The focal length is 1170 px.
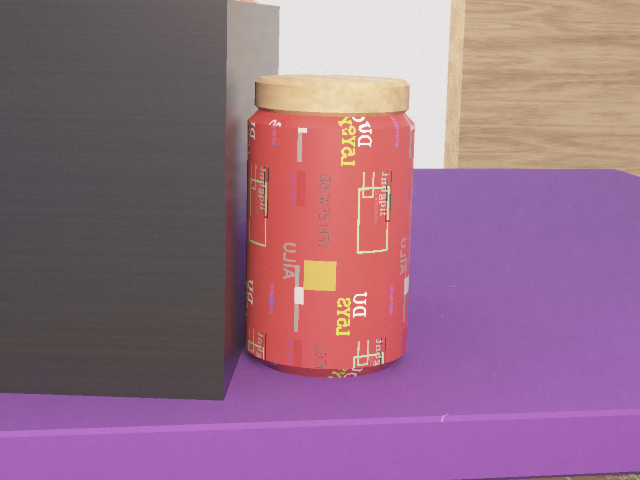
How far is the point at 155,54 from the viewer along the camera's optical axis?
479 millimetres

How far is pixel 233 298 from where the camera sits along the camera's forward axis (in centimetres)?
53.4

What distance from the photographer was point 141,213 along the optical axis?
49.2 cm

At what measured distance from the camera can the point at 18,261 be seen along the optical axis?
0.50 metres

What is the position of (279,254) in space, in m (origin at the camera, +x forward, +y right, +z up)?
(0.532, -0.018, -0.007)

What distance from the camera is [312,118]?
1.701 feet

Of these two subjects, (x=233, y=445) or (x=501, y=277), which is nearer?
(x=233, y=445)

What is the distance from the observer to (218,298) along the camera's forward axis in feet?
1.63

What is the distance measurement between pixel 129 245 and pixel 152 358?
0.05 metres

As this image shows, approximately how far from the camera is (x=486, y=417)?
0.50 metres

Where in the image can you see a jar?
[328,223]

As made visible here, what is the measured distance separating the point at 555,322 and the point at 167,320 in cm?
24.8

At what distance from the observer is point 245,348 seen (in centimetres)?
58.6

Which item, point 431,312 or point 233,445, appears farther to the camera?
point 431,312

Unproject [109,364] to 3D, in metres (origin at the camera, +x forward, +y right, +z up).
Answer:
(0.505, -0.091, -0.054)

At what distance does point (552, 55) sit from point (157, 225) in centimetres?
193.2

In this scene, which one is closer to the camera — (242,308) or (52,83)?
(52,83)

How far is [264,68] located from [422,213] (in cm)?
36.9
